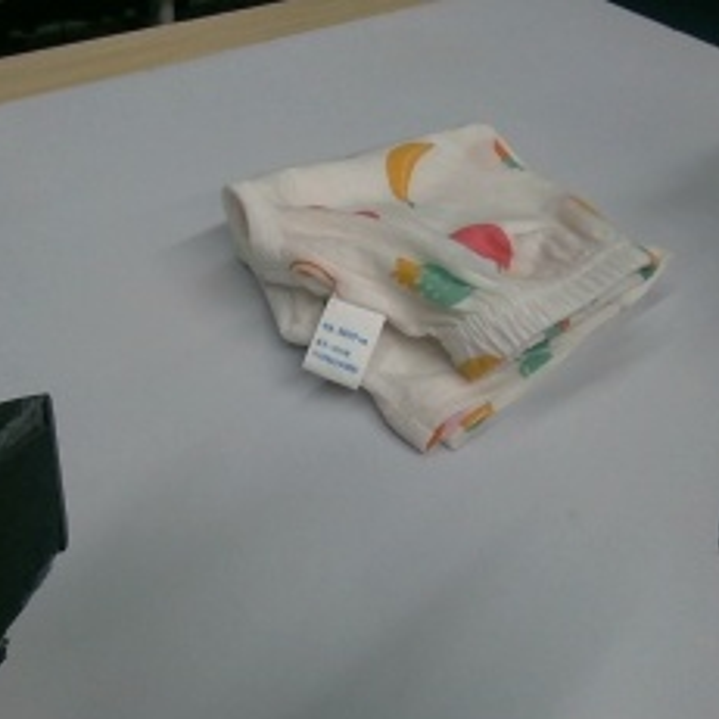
- Exceeds 1 cm in width: the paper-like tag?
- yep
- Please report the distance between the lens and the paper-like tag. Measure in centimeters. Roughly is fine.
- 23 cm
- Tell me the distance from the viewpoint to the folded garment. Measure in centimeters. Roughly is fine.
- 23 cm
